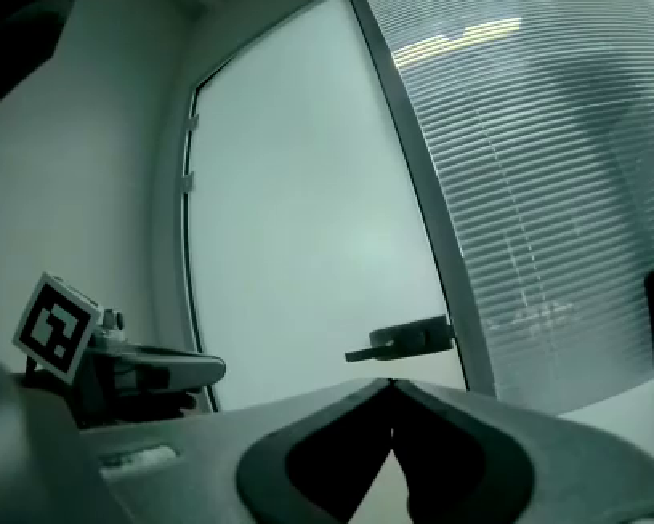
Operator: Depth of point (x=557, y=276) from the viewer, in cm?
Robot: approx. 35.0 centimetres
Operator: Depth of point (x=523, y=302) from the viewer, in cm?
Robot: approx. 38.5 centimetres
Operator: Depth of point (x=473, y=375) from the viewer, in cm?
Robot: approx. 41.0 centimetres
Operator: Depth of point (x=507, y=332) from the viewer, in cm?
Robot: approx. 39.5 centimetres
